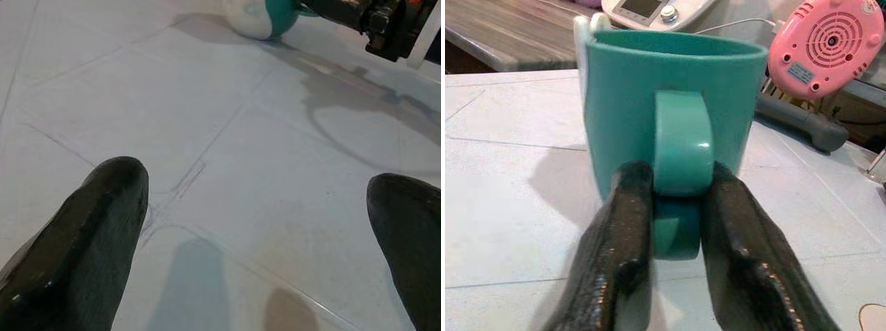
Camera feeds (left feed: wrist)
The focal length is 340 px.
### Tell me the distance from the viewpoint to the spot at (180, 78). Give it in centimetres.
22.8 cm.

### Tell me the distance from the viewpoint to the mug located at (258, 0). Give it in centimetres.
27.2 cm.

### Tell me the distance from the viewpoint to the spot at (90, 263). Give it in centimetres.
6.3 cm.

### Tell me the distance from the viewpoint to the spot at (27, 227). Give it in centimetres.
12.4 cm.

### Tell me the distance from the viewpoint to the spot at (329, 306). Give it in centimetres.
12.4 cm.

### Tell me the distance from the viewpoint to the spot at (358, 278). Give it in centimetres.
13.6 cm.

